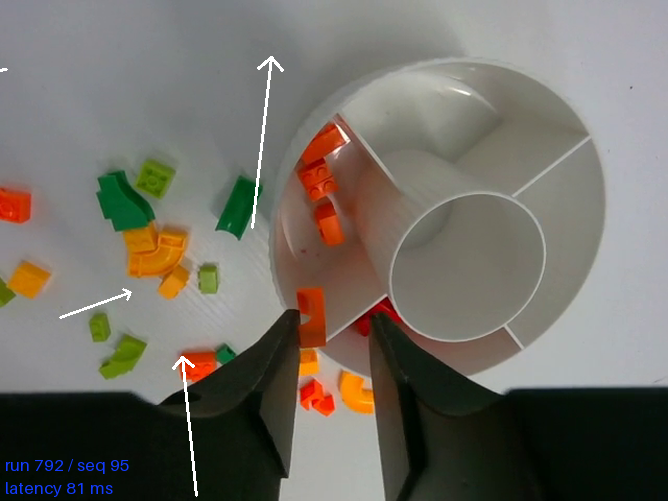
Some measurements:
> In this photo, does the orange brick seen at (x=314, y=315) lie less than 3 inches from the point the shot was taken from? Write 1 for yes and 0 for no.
0
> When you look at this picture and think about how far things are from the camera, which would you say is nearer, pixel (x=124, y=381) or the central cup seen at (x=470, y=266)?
The central cup seen at (x=470, y=266).
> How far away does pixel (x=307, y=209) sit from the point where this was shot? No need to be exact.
9 inches.
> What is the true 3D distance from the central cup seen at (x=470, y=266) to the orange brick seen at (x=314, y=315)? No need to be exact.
4 inches.
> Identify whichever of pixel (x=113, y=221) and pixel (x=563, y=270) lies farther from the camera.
Pixel (x=113, y=221).
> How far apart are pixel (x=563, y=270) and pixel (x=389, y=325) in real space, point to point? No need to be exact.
5 inches.
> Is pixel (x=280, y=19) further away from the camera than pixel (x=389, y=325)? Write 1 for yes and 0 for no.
1
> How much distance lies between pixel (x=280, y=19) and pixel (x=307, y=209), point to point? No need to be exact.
4 inches.
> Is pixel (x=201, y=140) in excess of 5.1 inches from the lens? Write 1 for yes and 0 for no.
1
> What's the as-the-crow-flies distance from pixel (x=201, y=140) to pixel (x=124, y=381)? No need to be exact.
7 inches.
